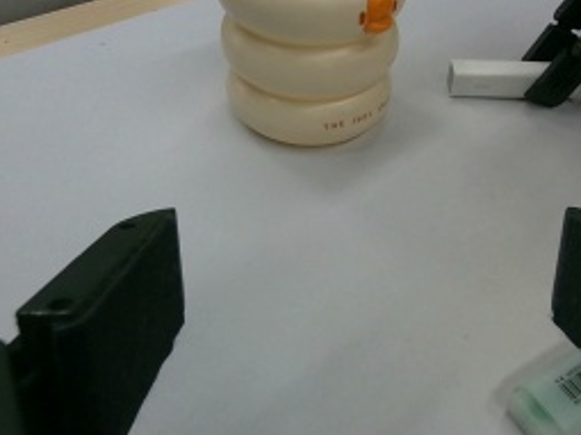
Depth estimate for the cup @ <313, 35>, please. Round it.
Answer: The depth at the cup @ <313, 35> is 24 centimetres.
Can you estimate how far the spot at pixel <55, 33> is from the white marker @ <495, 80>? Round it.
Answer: The white marker @ <495, 80> and the spot at pixel <55, 33> are 36 centimetres apart.
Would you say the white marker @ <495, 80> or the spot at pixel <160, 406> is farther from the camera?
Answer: Of the white marker @ <495, 80> and the spot at pixel <160, 406>, the more remote from the camera is the white marker @ <495, 80>.
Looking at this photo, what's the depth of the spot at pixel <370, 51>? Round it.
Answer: The spot at pixel <370, 51> appears at a camera distance of 25 centimetres.
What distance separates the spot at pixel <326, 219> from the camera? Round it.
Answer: From the viewpoint of this photo, the spot at pixel <326, 219> is 26 centimetres away.
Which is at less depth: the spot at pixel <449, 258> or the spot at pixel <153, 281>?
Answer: Of the two, the spot at pixel <449, 258> and the spot at pixel <153, 281>, the one nearest the camera is the spot at pixel <153, 281>.
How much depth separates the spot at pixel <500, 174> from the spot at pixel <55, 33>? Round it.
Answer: In this image, the spot at pixel <55, 33> is behind the spot at pixel <500, 174> by roughly 15 centimetres.
